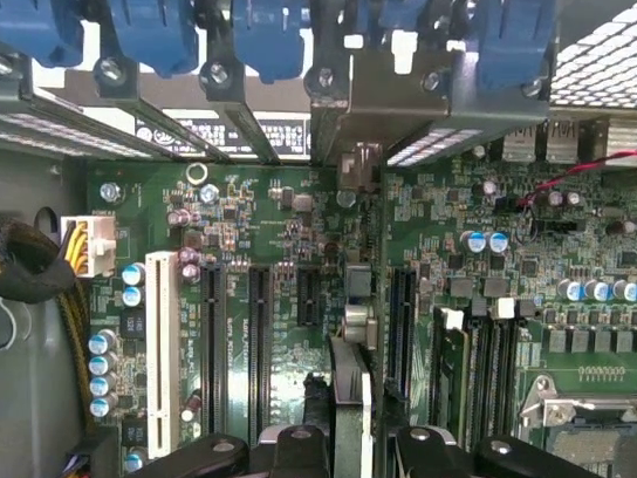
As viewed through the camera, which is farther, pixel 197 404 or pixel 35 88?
pixel 197 404

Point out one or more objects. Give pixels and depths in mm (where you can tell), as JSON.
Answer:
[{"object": "green motherboard", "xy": [274, 263], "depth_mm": 201}, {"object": "gpu", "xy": [351, 418]}]

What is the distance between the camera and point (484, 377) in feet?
0.666

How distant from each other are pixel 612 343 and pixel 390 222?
115mm

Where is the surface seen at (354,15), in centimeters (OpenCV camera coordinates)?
(0.7, -4.1, 8.6)

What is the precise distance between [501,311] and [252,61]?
147 mm

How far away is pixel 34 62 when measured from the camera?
0.089 meters

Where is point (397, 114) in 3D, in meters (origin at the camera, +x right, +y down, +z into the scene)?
(0.016, -0.026, 0.095)

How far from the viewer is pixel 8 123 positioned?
11.5 centimetres

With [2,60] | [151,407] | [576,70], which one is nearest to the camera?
[2,60]

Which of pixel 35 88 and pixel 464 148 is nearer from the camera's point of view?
pixel 35 88

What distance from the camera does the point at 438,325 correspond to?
197 millimetres

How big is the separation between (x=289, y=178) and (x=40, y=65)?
0.121m

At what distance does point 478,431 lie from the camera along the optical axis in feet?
0.671

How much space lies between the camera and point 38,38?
7.8cm

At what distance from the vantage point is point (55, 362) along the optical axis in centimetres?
18.7

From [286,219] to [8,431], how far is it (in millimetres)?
127

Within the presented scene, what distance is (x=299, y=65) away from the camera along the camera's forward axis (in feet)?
0.276
